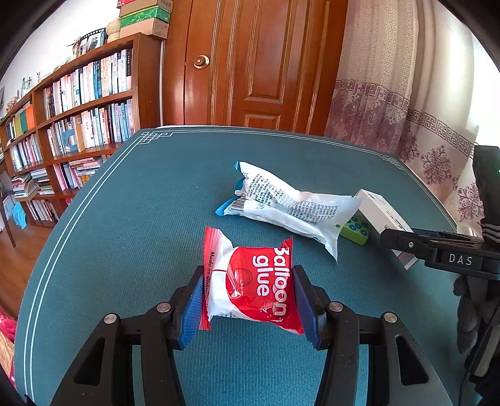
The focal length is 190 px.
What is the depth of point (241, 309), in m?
0.095
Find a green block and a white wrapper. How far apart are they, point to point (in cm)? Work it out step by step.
Green block: pixel (355, 230), depth ≈ 19.6 cm
White wrapper: pixel (318, 216), depth ≈ 17.3 cm
Offset in the image plane ≈ 5.7 cm
Depth offset = 19.6 - 17.3 = 2.3 cm
Straight-line distance = √(offset in the image plane² + depth offset²) = √(5.7² + 2.3²) = 6.1 cm
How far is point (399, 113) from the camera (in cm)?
40.4
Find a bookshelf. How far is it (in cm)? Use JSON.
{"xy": [141, 93], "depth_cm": 56.2}
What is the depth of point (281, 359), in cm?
11.3
